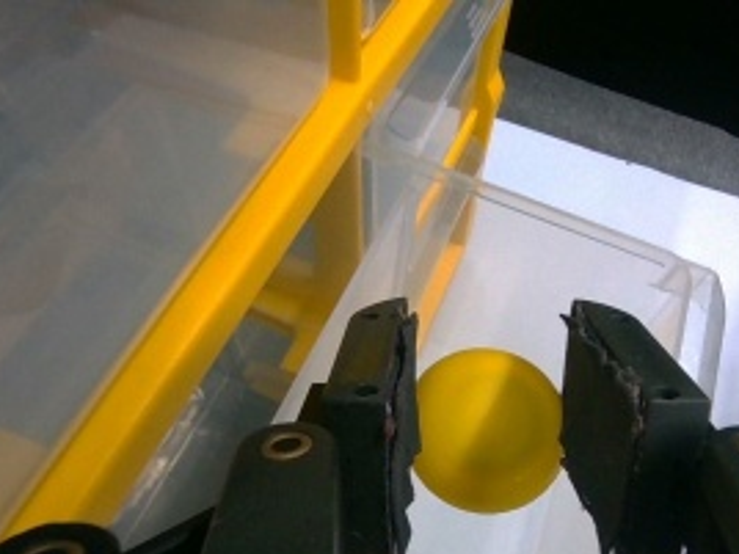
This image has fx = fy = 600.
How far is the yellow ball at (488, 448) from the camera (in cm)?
9.8
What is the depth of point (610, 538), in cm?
7.8
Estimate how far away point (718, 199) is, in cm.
42.0
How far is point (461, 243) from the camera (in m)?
0.15
